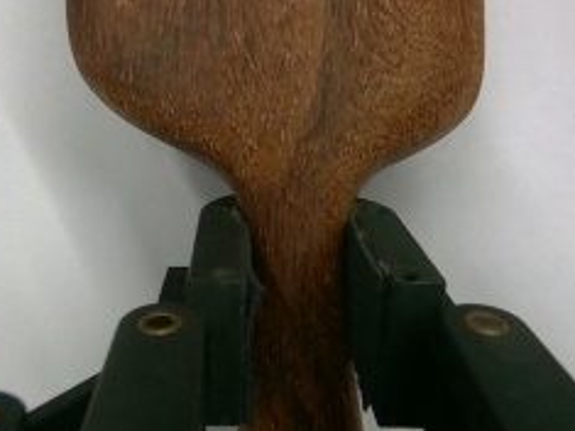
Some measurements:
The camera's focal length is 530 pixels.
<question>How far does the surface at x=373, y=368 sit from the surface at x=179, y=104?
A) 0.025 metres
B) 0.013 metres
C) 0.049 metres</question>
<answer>C) 0.049 metres</answer>
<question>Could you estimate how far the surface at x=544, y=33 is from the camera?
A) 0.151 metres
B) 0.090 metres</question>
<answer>A) 0.151 metres</answer>
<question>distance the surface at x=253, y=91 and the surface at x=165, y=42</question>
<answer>0.016 metres.</answer>
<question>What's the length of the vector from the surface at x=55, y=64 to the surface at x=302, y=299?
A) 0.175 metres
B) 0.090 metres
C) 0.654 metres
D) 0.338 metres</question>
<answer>B) 0.090 metres</answer>
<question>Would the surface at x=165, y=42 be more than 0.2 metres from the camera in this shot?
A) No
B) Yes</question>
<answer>A) No</answer>
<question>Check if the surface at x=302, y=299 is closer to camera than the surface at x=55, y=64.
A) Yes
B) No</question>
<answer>A) Yes</answer>
